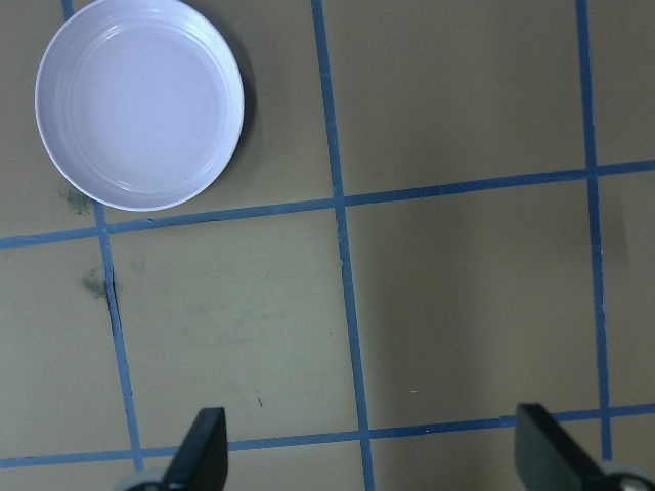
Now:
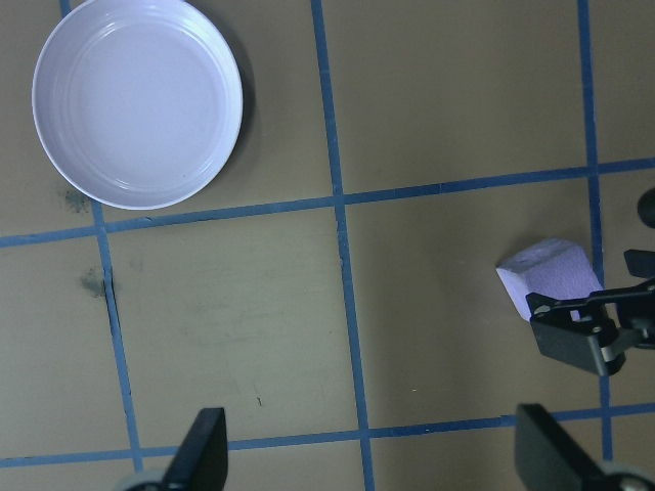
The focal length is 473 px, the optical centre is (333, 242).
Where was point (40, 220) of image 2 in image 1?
[42, 221]
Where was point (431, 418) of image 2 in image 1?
[431, 419]
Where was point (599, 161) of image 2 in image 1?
[598, 163]
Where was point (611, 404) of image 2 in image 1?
[610, 405]
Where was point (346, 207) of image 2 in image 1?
[346, 208]
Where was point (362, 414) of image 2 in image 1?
[362, 415]
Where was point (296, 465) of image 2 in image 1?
[296, 466]
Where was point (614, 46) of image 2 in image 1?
[613, 49]
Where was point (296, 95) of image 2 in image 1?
[297, 98]
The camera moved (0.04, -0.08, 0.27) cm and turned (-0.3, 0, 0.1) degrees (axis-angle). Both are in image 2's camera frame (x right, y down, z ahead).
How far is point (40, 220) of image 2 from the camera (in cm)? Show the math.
In image 1: (42, 221)
Lens distortion: small
With the camera's turn undone = (42, 221) rotated by (0.3, 0, -0.1) degrees = (42, 219)
Parallax in x = 42 - 40 = 2 px, too small to triangulate
Depth by eye ≈ 47.3 cm
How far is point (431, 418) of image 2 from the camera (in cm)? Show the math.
In image 1: (431, 419)
Lens distortion: small
With the camera's turn undone = (431, 419) rotated by (0.3, 0, -0.1) degrees = (431, 416)
Parallax in y = 416 - 418 = -2 px, too small to triangulate
Depth by eye ≈ 47.4 cm
